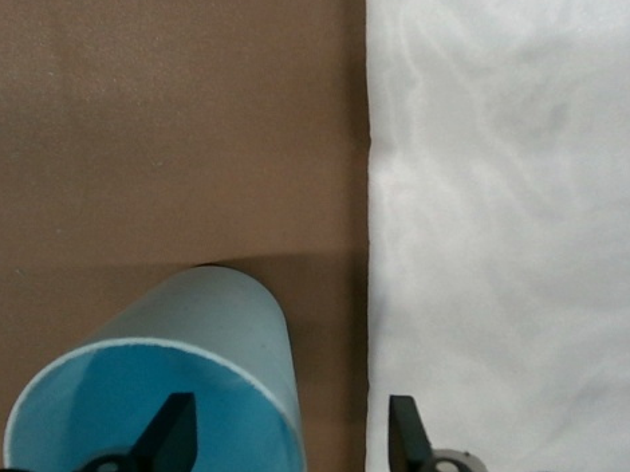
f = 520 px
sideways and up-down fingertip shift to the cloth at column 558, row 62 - right: 8.9 cm; up: 12.3 cm
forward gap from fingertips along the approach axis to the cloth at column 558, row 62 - 2.0 cm
